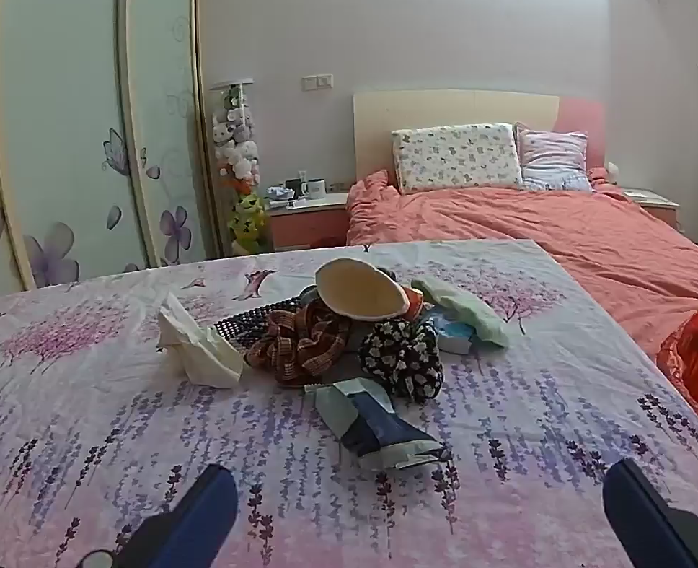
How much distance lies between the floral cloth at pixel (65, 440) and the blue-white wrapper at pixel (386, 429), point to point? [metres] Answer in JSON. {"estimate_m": 0.300}
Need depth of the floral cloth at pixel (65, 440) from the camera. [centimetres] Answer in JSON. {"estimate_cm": 33.1}
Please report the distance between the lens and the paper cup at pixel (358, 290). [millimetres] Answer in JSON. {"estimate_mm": 385}
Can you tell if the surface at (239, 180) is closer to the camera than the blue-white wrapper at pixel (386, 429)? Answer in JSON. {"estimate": false}
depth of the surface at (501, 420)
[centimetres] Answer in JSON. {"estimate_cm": 31.4}
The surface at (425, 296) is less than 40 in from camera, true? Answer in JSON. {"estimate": true}
